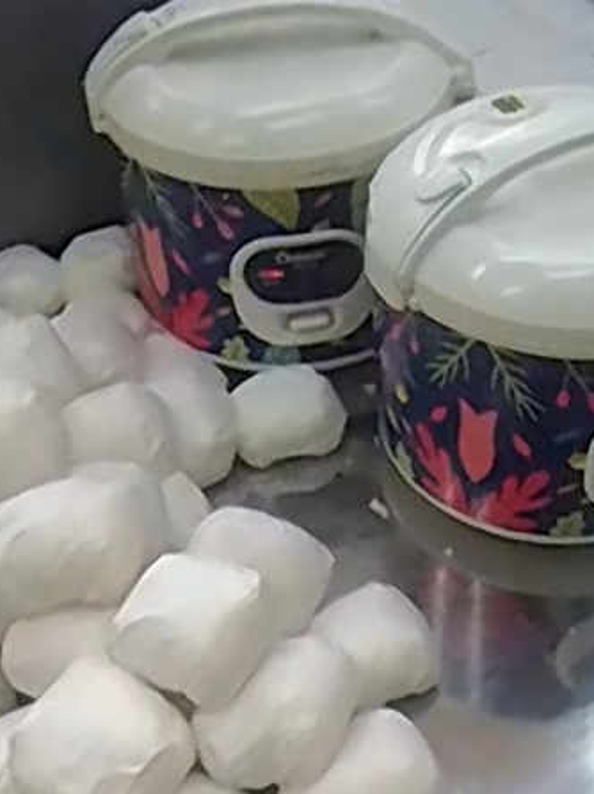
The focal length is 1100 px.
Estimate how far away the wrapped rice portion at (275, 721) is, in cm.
58.8
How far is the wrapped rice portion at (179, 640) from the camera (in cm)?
58.6
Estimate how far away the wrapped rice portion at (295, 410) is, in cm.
80.2
